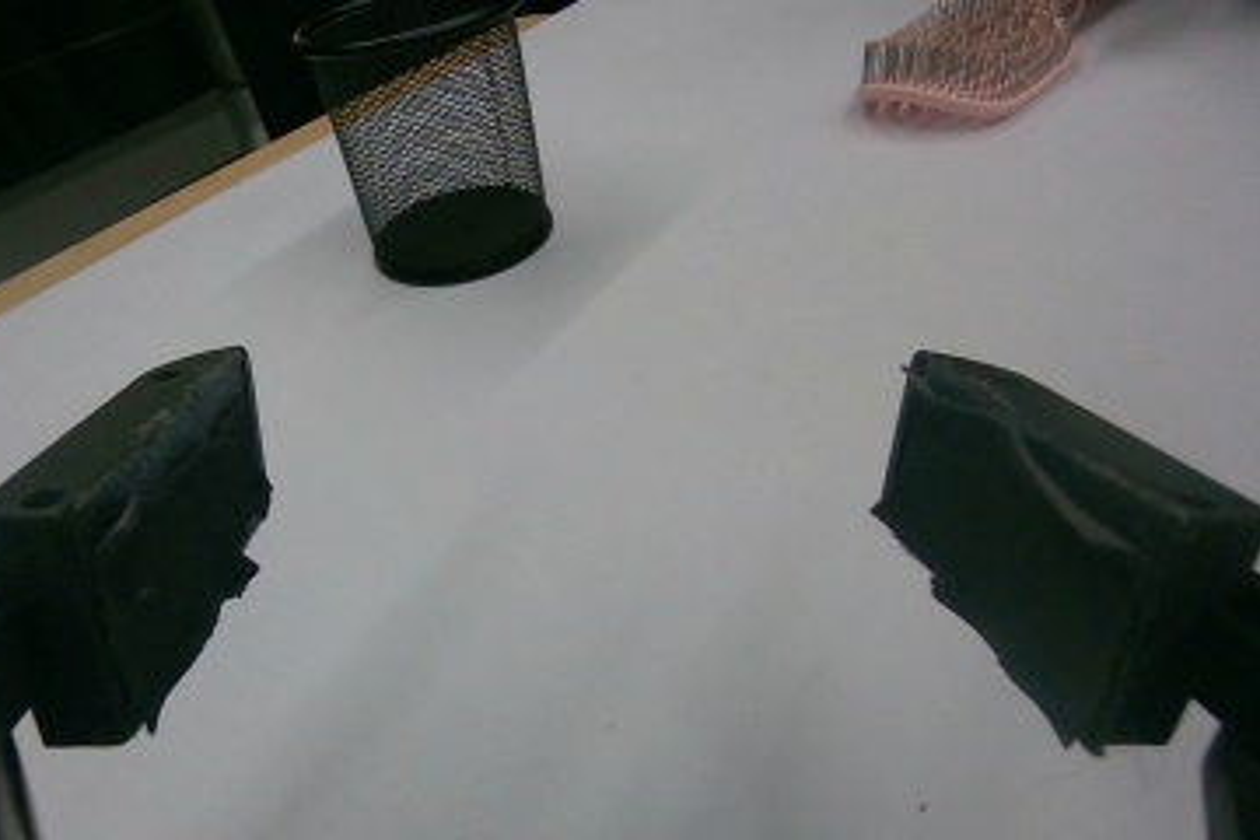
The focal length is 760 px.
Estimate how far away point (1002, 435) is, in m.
0.078
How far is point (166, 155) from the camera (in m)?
1.715
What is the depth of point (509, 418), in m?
0.249
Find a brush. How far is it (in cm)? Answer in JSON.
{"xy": [974, 50], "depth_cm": 35.0}
